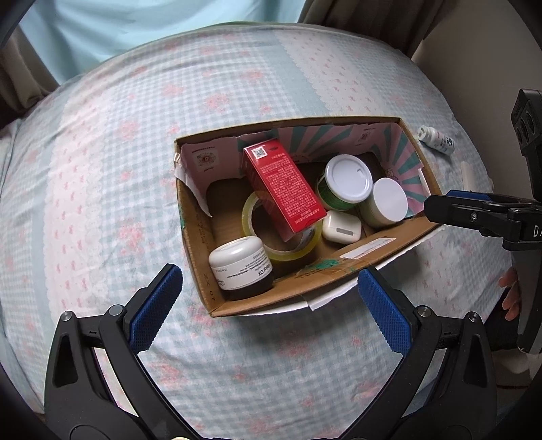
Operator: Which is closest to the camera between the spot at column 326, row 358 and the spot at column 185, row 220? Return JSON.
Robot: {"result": "spot at column 185, row 220"}
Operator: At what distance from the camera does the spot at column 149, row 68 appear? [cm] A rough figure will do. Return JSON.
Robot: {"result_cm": 35}
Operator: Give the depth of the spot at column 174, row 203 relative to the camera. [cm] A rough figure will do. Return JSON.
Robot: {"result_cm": 27}
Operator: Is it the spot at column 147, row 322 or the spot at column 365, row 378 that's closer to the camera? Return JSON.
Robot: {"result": "spot at column 147, row 322"}
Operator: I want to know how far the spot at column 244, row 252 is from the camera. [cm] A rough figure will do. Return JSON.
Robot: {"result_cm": 19}
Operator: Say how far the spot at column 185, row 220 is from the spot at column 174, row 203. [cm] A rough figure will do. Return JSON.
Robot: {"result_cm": 11}
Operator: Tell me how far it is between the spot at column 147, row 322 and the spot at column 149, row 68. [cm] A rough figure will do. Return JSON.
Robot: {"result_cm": 54}
